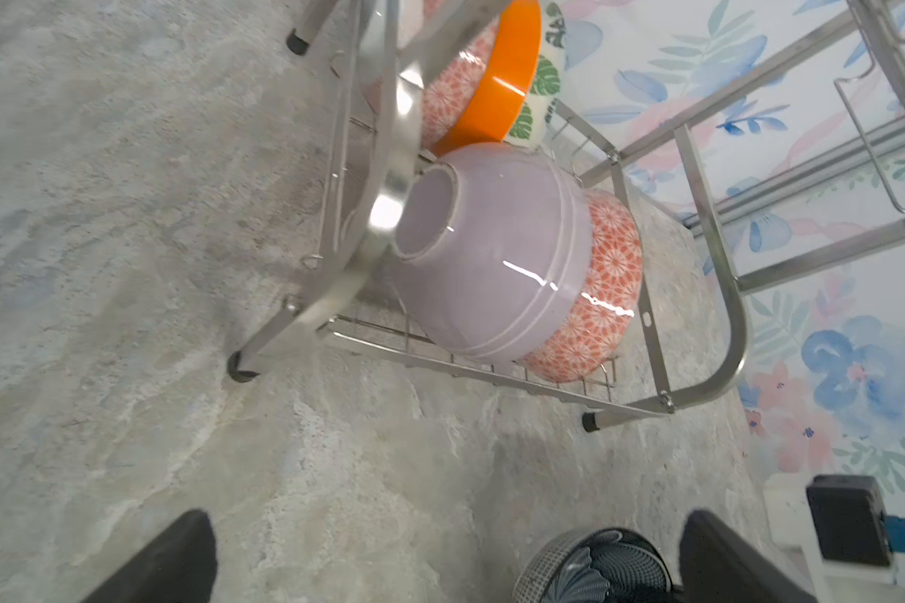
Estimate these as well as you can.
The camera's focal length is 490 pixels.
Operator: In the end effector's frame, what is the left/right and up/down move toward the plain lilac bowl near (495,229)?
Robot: 2.1 cm right and 0.0 cm up in the tool frame.
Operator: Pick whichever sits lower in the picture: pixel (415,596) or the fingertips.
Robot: Pixel (415,596) is lower in the picture.
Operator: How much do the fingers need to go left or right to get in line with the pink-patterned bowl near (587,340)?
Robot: My estimate is 7.5 cm right.
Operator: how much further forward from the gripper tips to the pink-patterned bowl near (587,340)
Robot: Estimated 15.4 cm.
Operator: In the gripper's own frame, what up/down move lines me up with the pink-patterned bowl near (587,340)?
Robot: The up/down move of the end effector in its own frame that lines it up with the pink-patterned bowl near (587,340) is 6.8 cm down.
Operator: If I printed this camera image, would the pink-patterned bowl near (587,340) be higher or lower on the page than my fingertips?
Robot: In the camera image, the pink-patterned bowl near (587,340) appears higher than the fingertips.
